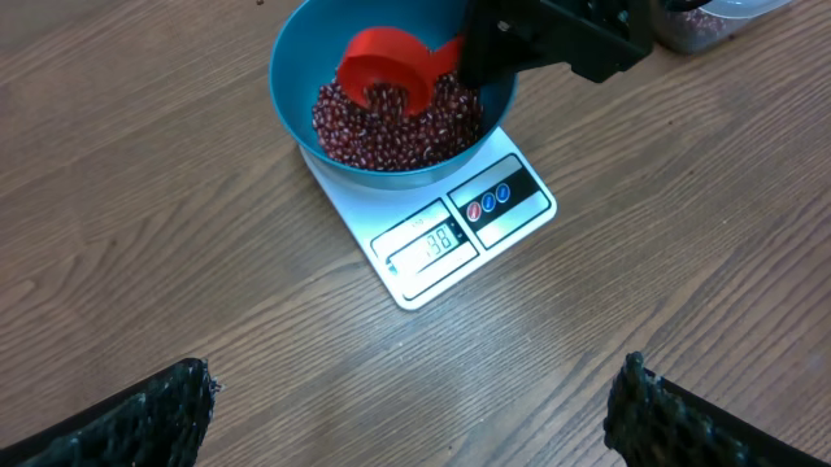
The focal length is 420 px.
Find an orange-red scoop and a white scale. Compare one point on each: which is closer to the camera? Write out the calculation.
Orange-red scoop: at (387, 57), depth ≈ 25.6 cm
White scale: at (434, 228), depth ≈ 33.3 cm
Comparison: 25.6 < 33.3
Answer: orange-red scoop
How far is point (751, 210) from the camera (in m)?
0.354
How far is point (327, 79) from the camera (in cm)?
34.2
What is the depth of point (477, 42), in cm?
22.3
